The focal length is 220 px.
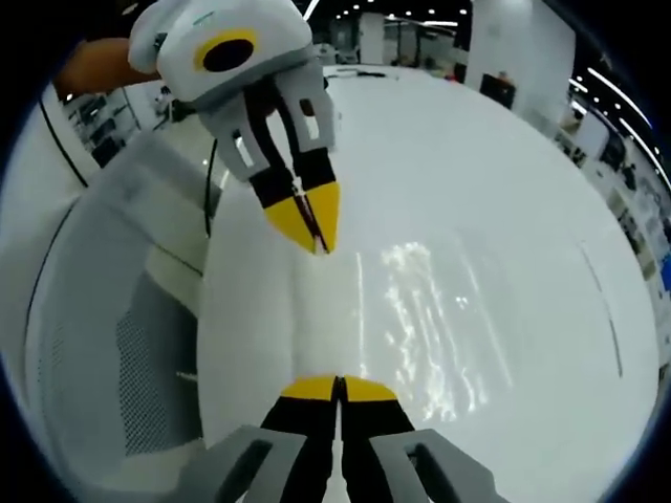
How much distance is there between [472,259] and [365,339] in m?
0.144

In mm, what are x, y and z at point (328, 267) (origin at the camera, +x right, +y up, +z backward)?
(-7, 0, -209)

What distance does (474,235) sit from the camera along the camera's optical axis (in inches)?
8.85

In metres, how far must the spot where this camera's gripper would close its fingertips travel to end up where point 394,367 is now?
0.052

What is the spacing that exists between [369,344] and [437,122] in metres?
0.529

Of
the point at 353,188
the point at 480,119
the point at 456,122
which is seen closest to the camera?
the point at 353,188

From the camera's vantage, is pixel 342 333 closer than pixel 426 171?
Yes

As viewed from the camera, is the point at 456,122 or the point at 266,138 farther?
the point at 456,122

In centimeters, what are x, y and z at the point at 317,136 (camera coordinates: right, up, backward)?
(-1.1, 7.7, -11.4)

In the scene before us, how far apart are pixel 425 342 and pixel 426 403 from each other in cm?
5.3

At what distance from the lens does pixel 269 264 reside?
214 millimetres

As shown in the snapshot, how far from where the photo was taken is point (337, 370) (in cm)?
16.0

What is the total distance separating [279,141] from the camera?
355 mm

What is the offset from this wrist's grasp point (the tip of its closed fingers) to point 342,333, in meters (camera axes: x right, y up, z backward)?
(-0.007, 0.002, -0.048)

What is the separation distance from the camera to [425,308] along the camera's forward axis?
0.184 meters

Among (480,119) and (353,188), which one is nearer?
(353,188)

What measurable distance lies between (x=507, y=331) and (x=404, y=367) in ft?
0.377

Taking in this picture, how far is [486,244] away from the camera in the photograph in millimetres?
217

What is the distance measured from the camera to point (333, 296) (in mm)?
194

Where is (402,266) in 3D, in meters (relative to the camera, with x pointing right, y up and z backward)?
(0.063, 0.001, -0.207)

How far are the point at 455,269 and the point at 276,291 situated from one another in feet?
0.579

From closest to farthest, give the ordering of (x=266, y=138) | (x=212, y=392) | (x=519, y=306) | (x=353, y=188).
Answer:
(x=266, y=138) → (x=212, y=392) → (x=519, y=306) → (x=353, y=188)

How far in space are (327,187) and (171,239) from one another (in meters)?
0.314

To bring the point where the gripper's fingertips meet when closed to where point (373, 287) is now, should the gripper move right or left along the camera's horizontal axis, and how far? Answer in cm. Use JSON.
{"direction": "right", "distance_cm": 2.2}

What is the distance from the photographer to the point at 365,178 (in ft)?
0.919

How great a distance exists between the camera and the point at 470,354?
0.516 ft

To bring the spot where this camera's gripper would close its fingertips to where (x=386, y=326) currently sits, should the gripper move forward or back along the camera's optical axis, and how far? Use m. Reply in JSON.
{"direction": "forward", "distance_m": 0.050}
